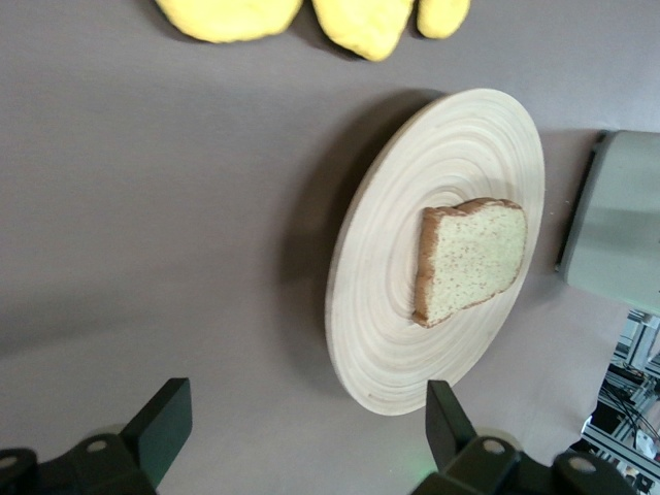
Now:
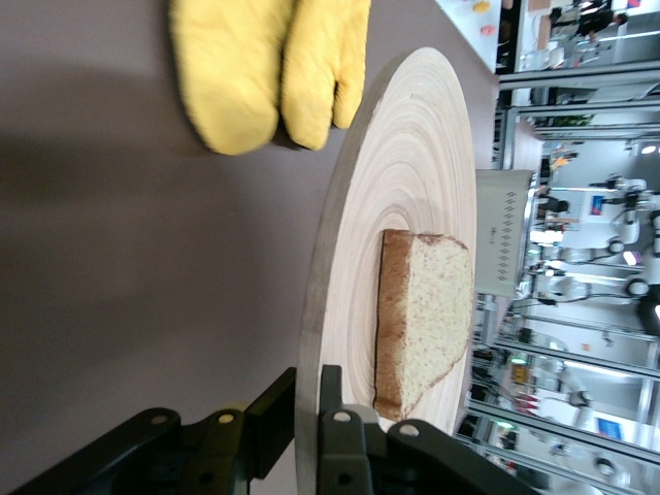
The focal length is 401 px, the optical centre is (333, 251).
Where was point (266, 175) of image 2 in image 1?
[291, 88]
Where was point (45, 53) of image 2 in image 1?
out of view
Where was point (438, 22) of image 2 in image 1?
out of view
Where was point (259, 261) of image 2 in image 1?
[268, 203]
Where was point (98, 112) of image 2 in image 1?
out of view
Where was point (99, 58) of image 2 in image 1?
out of view
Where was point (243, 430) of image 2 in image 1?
on the gripper
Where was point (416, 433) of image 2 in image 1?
on the gripper
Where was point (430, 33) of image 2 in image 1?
out of view
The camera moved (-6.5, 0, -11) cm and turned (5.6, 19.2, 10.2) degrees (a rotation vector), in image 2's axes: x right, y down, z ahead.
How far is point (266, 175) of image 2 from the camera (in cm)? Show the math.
In image 1: (291, 88)
Lens distortion: small
Corrected for the turn = (291, 88) rotated by (-5.6, -19.2, -10.2) degrees = (121, 140)
Parallax in x = 121 - 266 = -145 px
Pixels from centre = 121 - 333 = -212 px
Depth = (focal length × move right - pixels from centre × move ahead) / parallax = (401 × (-6.5) - (-212) × (-11)) / (-145) = (-2606.5 - 2332) / (-145) = -4938.5 / (-145) = 34.1 cm
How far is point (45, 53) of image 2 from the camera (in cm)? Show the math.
In image 1: out of view, so can't triangulate
Estimated depth ≈ 18.8 cm
